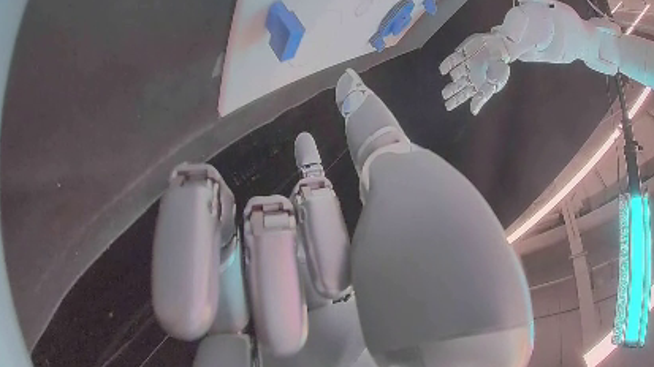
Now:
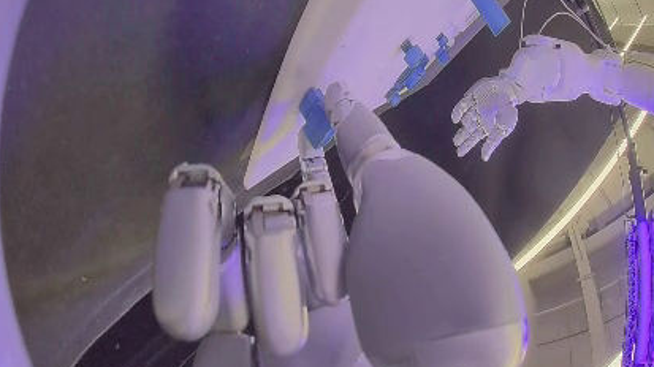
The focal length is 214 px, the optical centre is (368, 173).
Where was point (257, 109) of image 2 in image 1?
[224, 21]
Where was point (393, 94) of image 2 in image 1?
[378, 39]
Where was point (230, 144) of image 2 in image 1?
[199, 57]
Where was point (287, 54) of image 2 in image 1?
out of view
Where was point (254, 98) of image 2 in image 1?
[220, 7]
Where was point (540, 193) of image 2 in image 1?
[534, 166]
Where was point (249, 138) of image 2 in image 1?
[219, 55]
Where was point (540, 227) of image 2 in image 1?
[533, 200]
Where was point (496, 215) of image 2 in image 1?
[489, 185]
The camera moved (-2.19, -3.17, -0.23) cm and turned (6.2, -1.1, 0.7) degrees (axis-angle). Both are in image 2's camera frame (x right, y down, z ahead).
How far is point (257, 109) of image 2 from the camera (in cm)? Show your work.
Same point in image 1: (224, 21)
Lens distortion: too large to triangulate
Depth: about 10.9 cm
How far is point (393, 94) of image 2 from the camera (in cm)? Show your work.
Same point in image 1: (378, 39)
Lens distortion: too large to triangulate
Depth: about 30.7 cm
